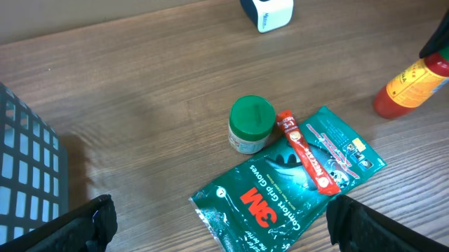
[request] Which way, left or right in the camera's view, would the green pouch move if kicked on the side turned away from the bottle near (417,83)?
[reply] right
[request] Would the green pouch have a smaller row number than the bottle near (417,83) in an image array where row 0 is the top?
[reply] no
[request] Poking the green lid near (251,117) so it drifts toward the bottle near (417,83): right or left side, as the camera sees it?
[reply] left
